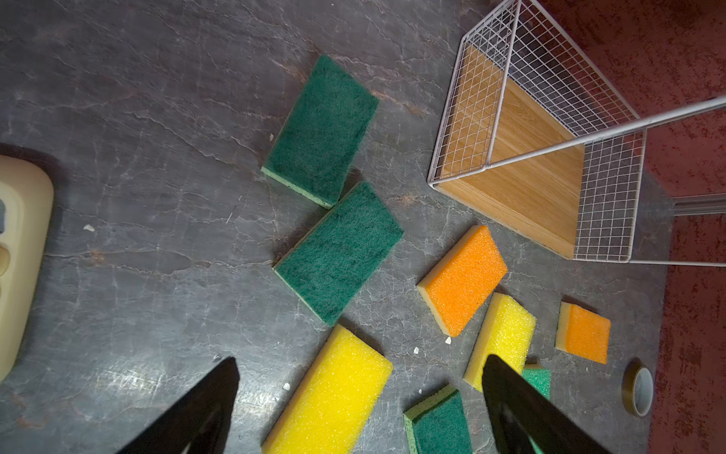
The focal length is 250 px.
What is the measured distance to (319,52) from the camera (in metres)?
0.256

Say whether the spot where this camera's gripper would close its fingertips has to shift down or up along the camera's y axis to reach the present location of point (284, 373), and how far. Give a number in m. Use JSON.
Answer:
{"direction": "down", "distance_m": 0.075}

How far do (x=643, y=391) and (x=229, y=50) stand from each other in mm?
860

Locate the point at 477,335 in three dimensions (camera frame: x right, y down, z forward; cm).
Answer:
(15.2, 13.3, 33.2)

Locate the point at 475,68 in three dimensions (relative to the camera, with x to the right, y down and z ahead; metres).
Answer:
(0.147, -0.187, 0.326)

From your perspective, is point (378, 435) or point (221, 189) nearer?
point (221, 189)

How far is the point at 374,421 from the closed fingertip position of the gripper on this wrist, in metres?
0.224

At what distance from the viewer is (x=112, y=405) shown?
181mm

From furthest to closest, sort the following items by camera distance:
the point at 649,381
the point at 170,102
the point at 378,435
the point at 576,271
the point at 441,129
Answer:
the point at 649,381
the point at 576,271
the point at 441,129
the point at 378,435
the point at 170,102

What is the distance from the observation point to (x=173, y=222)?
200 millimetres

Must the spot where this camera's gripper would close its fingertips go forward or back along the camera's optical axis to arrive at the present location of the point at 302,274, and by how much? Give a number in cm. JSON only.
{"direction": "forward", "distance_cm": 12.7}

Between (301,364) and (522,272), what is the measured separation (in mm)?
330

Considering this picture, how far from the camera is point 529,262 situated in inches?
15.20

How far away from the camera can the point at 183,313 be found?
200 millimetres

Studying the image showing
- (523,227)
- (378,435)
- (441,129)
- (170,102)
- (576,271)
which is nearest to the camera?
(170,102)

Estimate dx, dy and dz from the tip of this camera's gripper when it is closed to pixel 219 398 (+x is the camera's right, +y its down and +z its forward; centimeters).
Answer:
(-4.5, 0.1, -1.2)

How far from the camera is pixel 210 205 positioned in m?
0.211

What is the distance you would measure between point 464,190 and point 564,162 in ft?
0.778

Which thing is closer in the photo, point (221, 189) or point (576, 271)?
point (221, 189)

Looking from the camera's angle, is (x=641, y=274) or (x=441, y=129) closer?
(x=441, y=129)

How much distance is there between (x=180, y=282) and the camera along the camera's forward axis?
200mm

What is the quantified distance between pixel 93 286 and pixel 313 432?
198 millimetres

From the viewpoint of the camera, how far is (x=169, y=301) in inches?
7.75

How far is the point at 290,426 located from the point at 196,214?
7.12 inches

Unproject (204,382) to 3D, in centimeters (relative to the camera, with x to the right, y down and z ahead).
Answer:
(-4.8, 4.6, 7.9)

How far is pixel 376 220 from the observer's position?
256 mm

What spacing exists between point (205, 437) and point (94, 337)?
17.0 cm
